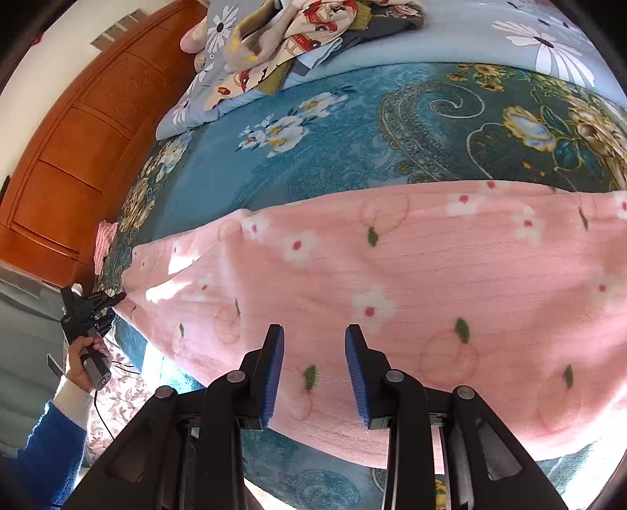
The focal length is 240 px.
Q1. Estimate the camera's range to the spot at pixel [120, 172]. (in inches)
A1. 28.1 inches

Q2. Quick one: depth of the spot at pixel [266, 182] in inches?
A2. 12.7 inches

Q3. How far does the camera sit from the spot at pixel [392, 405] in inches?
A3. 2.7 inches

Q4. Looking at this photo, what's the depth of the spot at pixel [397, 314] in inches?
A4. 6.3 inches

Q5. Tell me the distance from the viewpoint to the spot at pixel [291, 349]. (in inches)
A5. 7.2 inches

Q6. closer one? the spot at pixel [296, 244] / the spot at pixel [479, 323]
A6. the spot at pixel [479, 323]

